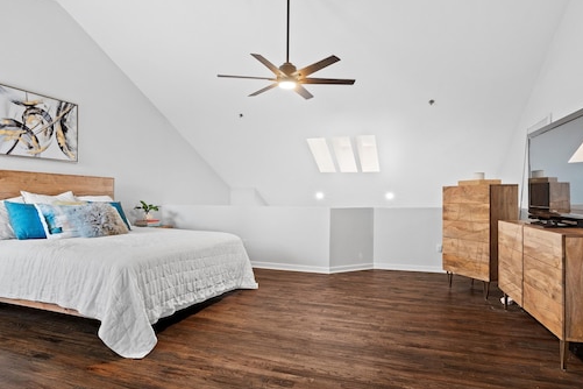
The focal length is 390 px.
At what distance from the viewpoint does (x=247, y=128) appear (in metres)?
5.89

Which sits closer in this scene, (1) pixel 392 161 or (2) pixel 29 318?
(2) pixel 29 318

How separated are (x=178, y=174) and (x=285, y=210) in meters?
2.06

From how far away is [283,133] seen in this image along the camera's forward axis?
587 cm

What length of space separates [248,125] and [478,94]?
10.1ft

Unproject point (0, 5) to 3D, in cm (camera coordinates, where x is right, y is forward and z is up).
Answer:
(-281, 364, 182)

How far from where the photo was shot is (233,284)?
12.5 ft

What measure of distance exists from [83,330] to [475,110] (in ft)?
15.2

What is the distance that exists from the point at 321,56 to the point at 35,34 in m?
3.06

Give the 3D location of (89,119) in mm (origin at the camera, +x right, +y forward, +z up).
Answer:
(-2464, 4642, 913)

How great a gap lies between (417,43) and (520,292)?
8.56ft

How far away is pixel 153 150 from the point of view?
5.71m

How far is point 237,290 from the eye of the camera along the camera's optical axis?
404 centimetres

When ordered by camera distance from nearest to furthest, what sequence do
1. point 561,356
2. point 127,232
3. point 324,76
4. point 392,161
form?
1. point 561,356
2. point 127,232
3. point 324,76
4. point 392,161

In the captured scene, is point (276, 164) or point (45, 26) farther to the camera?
point (276, 164)

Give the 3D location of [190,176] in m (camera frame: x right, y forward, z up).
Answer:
(-1.70, 6.45, 0.30)

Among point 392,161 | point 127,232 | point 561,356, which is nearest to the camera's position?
point 561,356

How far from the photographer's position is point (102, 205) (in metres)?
3.73

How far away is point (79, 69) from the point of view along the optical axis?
4.53 metres

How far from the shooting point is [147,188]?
558cm

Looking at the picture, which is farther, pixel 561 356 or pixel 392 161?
pixel 392 161

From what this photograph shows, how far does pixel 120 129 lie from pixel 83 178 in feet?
3.18

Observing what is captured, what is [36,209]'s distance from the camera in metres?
3.35
